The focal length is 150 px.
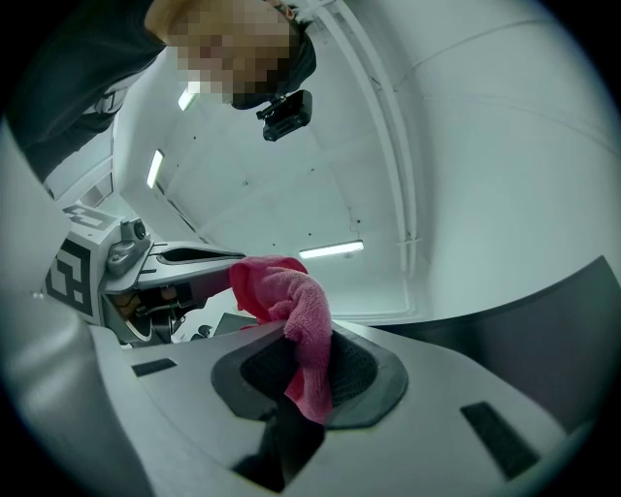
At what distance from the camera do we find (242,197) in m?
2.68

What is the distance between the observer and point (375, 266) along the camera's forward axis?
309.2cm

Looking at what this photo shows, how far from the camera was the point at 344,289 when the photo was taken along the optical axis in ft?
10.81

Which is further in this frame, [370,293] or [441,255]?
[370,293]

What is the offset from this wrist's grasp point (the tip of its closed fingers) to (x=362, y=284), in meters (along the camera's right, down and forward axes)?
(1.117, 0.736, 3.032)

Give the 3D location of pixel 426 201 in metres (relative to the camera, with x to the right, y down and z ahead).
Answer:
(1.601, -0.680, 1.711)

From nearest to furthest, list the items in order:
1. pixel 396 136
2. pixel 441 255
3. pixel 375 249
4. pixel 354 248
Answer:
1. pixel 396 136
2. pixel 441 255
3. pixel 354 248
4. pixel 375 249

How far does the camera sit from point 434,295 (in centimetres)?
202.3

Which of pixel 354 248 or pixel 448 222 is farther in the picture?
pixel 354 248

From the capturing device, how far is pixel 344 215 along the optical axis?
252.8 centimetres

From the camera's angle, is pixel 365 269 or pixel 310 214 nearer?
pixel 310 214

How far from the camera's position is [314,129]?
1.64m

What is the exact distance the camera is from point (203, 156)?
2.15 meters

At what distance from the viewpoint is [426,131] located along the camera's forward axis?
1004mm

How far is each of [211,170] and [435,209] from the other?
3.78 meters

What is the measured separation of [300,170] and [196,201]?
2803 mm

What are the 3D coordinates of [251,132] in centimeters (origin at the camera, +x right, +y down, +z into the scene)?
(-91.8, -176.8, 177.5)

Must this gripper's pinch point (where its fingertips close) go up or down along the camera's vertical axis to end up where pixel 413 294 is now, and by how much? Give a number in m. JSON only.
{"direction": "down", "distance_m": 0.781}

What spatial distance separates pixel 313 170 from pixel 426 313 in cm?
313.5

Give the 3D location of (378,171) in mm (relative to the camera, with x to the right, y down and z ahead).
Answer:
(945, -1119, 1849)

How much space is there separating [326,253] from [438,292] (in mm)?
1943

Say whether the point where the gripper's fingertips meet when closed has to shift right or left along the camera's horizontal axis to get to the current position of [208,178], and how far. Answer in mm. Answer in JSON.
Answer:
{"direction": "left", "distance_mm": 2143}

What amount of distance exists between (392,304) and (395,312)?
211mm

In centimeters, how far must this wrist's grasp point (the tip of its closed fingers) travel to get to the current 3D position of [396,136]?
168.2

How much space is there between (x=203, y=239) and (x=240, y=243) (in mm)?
1461

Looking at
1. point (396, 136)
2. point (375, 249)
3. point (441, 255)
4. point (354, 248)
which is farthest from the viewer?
point (375, 249)

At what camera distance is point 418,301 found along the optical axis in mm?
2308
